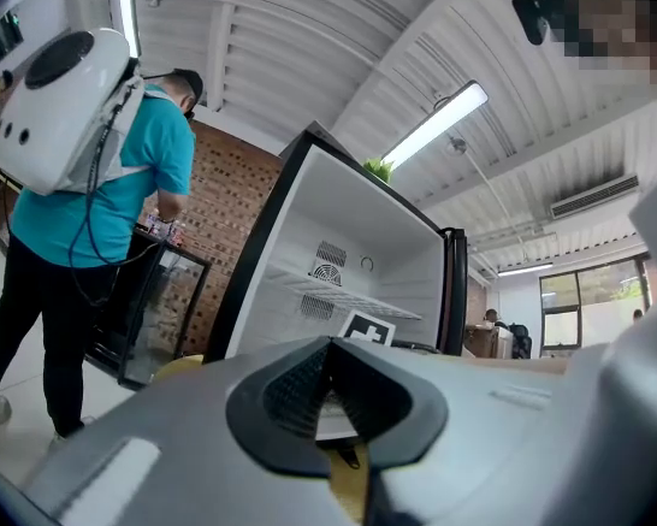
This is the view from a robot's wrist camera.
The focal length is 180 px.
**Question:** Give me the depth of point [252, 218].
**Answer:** 171 cm

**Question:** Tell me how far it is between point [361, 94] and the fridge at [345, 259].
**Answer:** 170 cm

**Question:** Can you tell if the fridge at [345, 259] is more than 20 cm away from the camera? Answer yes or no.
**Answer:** yes

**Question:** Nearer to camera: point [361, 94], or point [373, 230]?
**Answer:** point [373, 230]

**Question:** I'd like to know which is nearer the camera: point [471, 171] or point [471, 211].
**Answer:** point [471, 171]

